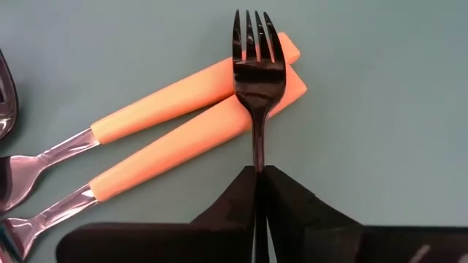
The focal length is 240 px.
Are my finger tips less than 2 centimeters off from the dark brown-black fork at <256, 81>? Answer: No
